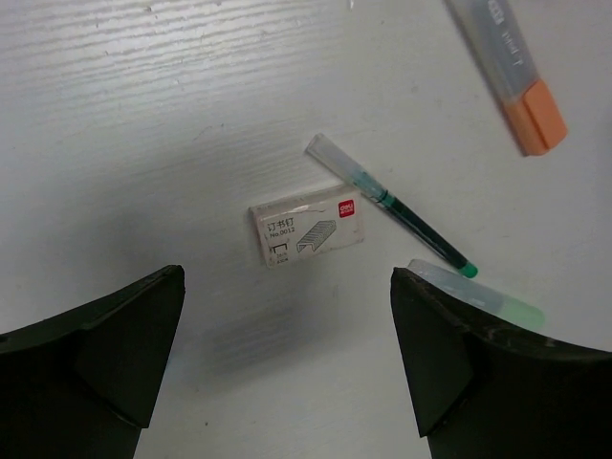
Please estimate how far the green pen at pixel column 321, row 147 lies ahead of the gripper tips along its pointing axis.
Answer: approximately 7.2 cm
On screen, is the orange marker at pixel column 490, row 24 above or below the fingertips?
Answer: above
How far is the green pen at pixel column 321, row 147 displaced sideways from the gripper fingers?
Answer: 1.6 cm to the right
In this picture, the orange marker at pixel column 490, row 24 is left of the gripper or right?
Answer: right
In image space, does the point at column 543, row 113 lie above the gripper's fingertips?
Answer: yes
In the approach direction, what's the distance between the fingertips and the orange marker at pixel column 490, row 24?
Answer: approximately 12.2 cm
